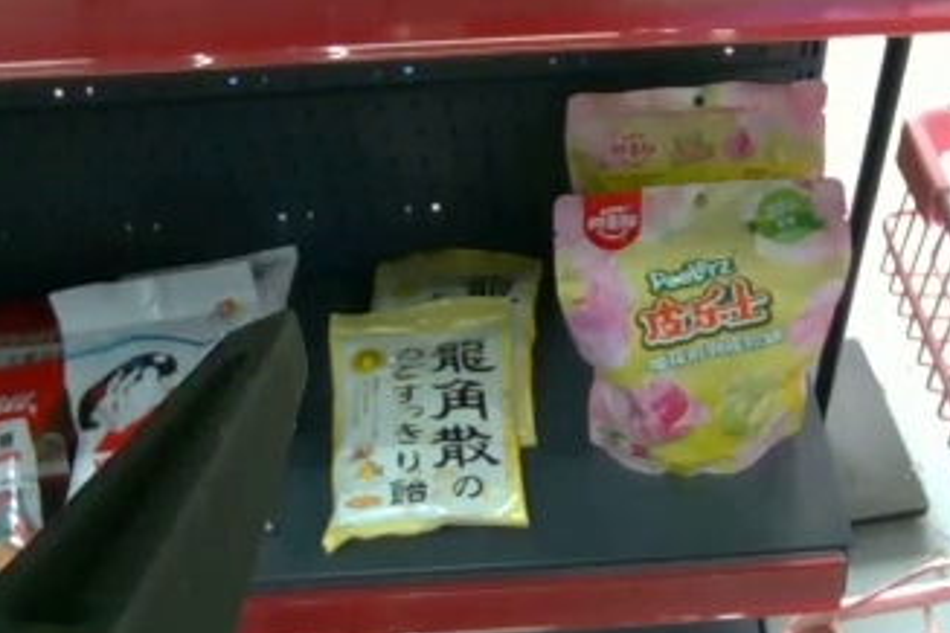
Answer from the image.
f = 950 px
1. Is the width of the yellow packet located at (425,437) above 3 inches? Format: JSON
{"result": true}
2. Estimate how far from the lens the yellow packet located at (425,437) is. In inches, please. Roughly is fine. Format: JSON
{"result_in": 25}
